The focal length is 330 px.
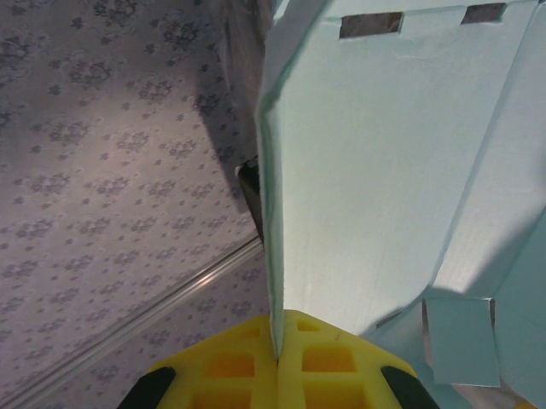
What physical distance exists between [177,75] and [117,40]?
0.303ft

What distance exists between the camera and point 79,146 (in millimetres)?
472

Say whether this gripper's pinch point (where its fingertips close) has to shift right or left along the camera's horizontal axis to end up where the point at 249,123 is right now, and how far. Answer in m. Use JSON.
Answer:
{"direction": "left", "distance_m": 0.039}

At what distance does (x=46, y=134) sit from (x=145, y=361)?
0.552m

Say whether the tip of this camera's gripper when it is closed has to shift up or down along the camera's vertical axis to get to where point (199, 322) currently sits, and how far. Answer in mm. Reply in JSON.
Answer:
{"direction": "down", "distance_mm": 245}

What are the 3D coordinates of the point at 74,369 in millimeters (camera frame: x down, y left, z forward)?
(375, 454, 751)

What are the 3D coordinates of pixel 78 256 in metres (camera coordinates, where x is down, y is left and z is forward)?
(0.092, 0.351, 0.595)

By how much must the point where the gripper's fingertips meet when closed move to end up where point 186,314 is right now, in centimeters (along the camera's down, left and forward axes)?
(23.2, 21.4, 71.4)

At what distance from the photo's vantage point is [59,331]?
68.8 cm

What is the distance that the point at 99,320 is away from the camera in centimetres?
74.2

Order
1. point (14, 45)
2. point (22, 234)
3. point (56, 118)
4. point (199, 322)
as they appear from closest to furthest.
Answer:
point (14, 45) → point (56, 118) → point (22, 234) → point (199, 322)

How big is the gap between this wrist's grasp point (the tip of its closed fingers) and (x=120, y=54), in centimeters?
45.0

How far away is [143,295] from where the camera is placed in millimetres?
779

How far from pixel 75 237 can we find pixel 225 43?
40.8 cm

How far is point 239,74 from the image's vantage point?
44.5 centimetres

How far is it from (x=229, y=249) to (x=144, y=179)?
0.344m

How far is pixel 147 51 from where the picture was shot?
0.441 metres

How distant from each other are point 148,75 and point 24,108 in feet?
0.515

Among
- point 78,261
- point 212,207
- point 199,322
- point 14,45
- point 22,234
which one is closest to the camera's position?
point 14,45

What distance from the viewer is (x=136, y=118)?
49.3cm

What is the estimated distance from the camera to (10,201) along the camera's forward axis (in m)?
0.466

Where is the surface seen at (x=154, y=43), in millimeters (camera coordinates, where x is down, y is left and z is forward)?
(-215, 159, 440)

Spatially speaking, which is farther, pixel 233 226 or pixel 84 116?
pixel 233 226

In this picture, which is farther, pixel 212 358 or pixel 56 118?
pixel 56 118

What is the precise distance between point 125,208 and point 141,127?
161 millimetres

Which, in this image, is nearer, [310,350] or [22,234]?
[310,350]

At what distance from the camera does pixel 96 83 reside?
0.431 m
